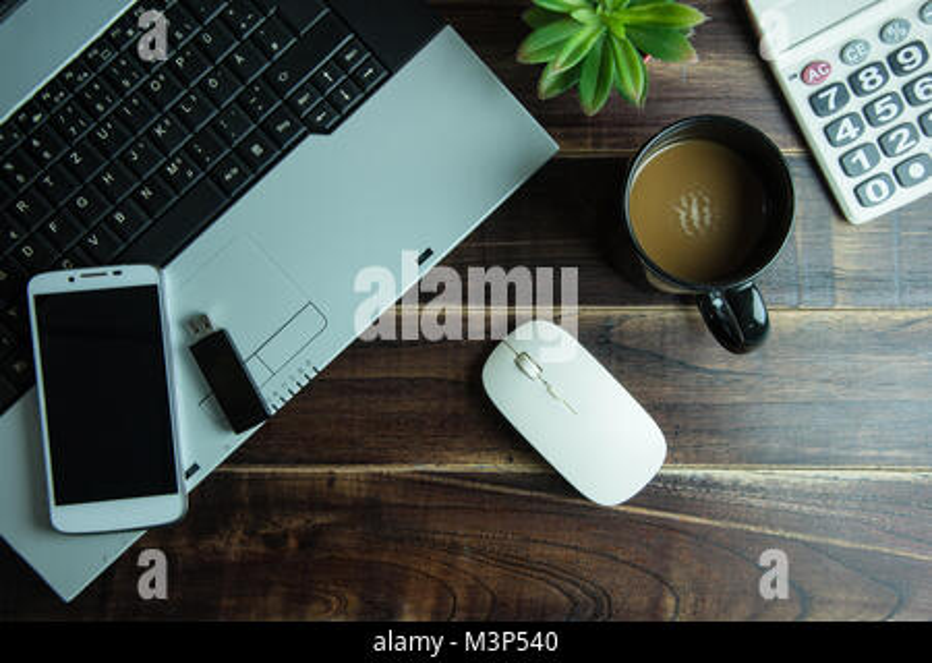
Prompt: What's your best estimate of how long the black usb flash drive is? In cm, please. Roughly is fine.
Response: 7 cm.

Prompt: Quick one: is the white wireless mouse under 8 cm wide?
Response: Yep.

Prompt: Planning a pinch grasp on the black usb flash drive: how wide is it? In cm, please. Roughly is fine.
Response: 2 cm.

Prompt: Looking at the picture, what's the actual width of the white smartphone? In cm, please. Roughly is fine.
Response: 7 cm.

